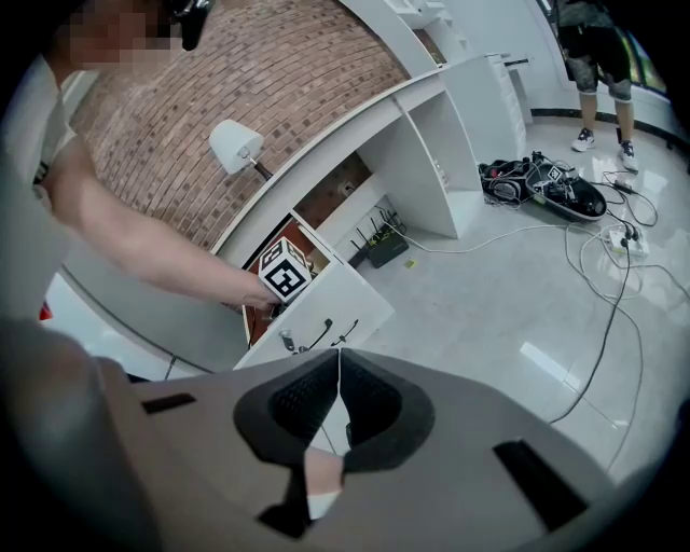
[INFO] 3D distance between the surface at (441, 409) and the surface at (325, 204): 1.06 m
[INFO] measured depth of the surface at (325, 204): 0.98 m
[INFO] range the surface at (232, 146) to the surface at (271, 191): 0.37 m
